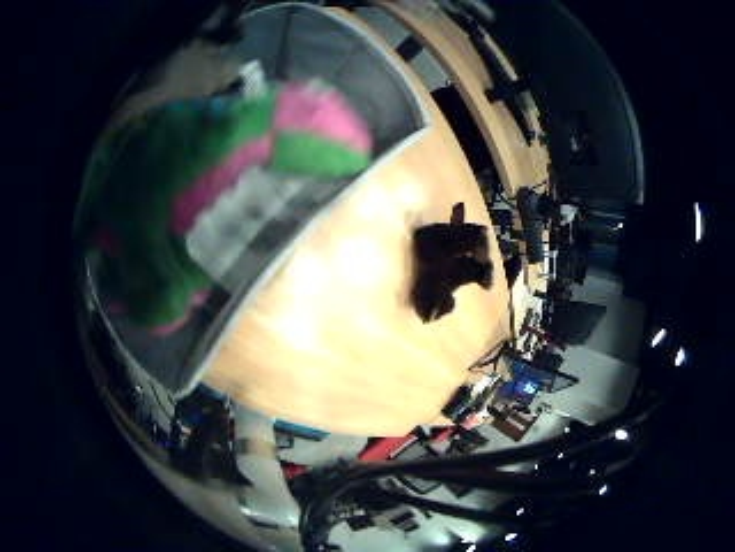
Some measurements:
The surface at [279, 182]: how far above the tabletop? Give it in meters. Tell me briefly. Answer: Measured up from the tabletop, the surface at [279, 182] is at 0.017 m.
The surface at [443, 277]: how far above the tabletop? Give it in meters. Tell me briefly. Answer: The surface at [443, 277] is 0.069 m above the tabletop.
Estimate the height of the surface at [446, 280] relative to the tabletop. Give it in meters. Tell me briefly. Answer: Relative to the tabletop, the height of the surface at [446, 280] is 0.073 m.
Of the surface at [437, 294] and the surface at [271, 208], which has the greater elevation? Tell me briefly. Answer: Of the surface at [437, 294] and the surface at [271, 208], the surface at [437, 294] is higher.
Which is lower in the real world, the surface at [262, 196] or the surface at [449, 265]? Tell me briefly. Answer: The one that's lower is the surface at [262, 196].
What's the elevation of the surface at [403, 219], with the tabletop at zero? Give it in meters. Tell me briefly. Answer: Relative to the tabletop, the height of the surface at [403, 219] is 0.000 m.
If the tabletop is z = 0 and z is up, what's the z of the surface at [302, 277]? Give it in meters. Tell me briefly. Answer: The surface at [302, 277] is 0.000 m above the tabletop.
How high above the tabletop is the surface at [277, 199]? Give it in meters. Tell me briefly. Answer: Relative to the tabletop, the height of the surface at [277, 199] is 0.018 m.
